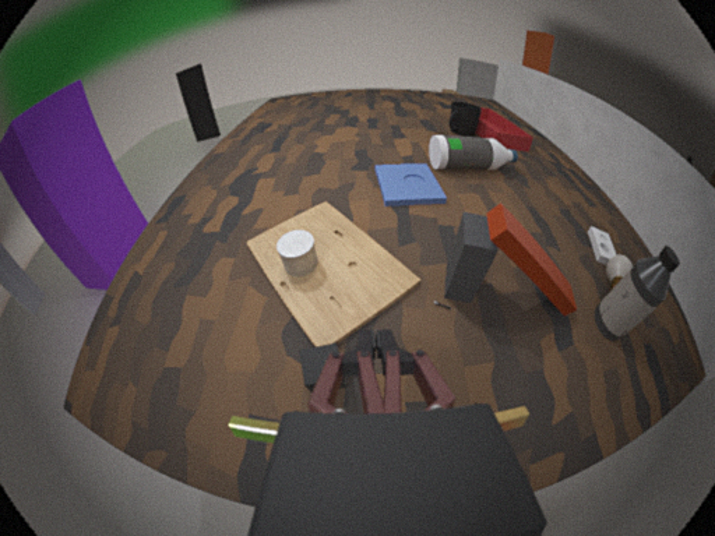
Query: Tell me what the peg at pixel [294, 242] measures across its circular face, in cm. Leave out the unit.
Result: 4.4
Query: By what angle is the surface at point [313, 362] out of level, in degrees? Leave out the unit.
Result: 0
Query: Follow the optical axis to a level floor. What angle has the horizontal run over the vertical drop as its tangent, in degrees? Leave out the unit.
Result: 40
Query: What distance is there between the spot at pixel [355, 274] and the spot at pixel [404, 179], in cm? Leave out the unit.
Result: 23.4
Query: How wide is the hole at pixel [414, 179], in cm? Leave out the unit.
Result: 3.9
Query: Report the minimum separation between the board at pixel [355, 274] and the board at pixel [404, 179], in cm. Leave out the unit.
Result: 7.0
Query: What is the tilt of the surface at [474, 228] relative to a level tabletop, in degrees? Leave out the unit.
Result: 0
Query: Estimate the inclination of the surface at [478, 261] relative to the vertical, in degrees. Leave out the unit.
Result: 0
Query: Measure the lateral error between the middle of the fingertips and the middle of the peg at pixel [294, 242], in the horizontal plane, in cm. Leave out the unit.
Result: 16.7
